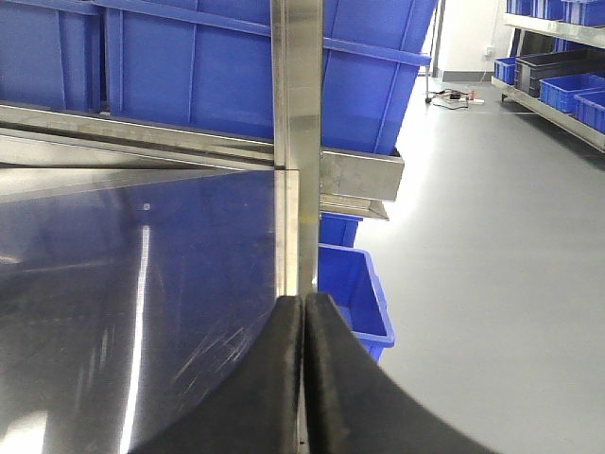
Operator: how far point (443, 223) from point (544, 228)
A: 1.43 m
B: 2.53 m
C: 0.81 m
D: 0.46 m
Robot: D
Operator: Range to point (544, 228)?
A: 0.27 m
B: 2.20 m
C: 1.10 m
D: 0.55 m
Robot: B
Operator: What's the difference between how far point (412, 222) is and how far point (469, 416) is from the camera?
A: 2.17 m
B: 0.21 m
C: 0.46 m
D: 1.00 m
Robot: D
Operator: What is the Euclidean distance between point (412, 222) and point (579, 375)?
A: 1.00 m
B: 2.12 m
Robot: A
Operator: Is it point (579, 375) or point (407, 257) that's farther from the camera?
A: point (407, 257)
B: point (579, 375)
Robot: A
